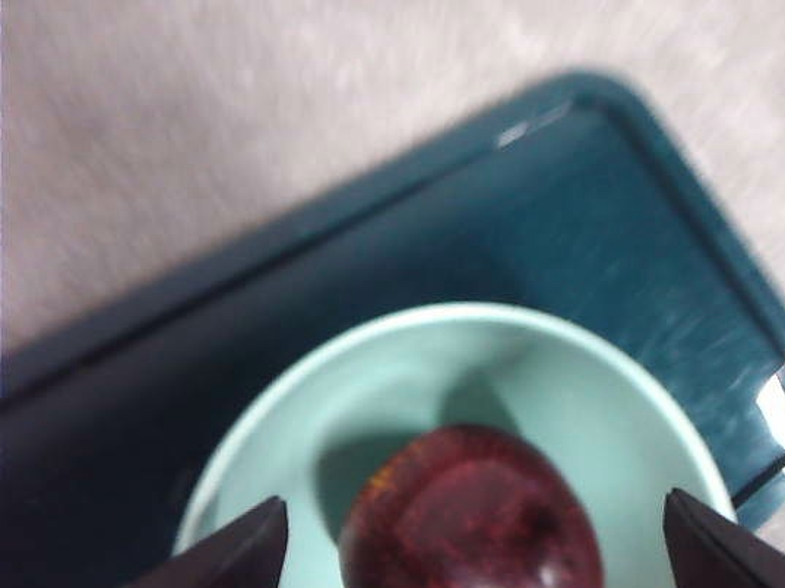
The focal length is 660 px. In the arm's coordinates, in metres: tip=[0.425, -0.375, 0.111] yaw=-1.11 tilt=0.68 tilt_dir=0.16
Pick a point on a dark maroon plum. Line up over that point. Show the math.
Dark maroon plum: pixel (472, 577)
Where the gripper would land: (460, 516)
Error right in the picture ≈ 0.002 m
Error up in the picture ≈ -0.012 m
Picture right, in the arm's axes = (cos(yaw), sin(yaw)) = (cos(-1.11), sin(-1.11)) = (0.445, -0.896)
Picture up, in the arm's axes = (-sin(yaw), cos(yaw)) = (0.896, 0.445)
Move = error right * picture right + error up * picture up = 0.002 * (0.445, -0.896) + (-0.012) * (0.896, 0.445) = (-0.010, -0.007) m
Goal = tip + move = (0.425, -0.375) + (-0.010, -0.007) = (0.415, -0.382) m
Length of the move = sqrt((-0.010)^2 + (-0.007)^2) = 0.012 m
Lined up already (within 0.02 m)? 0.012 < 0.02, so yes
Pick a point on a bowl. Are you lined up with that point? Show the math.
Bowl: pixel (521, 372)
Where the gripper would land: (460, 516)
Error right in the picture ≈ 0.024 m
Error up in the picture ≈ 0.043 m
Picture right, in the arm's axes = (cos(yaw), sin(yaw)) = (cos(-1.11), sin(-1.11)) = (0.445, -0.896)
Picture up, in the arm's axes = (-sin(yaw), cos(yaw)) = (0.896, 0.445)
Move = error right * picture right + error up * picture up = 0.024 * (0.445, -0.896) + 0.043 * (0.896, 0.445) = (0.049, -0.002) m
Goal = tip + move = (0.425, -0.375) + (0.049, -0.002) = (0.474, -0.377) m
Length of the move = sqrt(0.049^2 + (-0.002)^2) = 0.049 m
Lined up (within 0.02 m)? 0.049 >= 0.02, so no
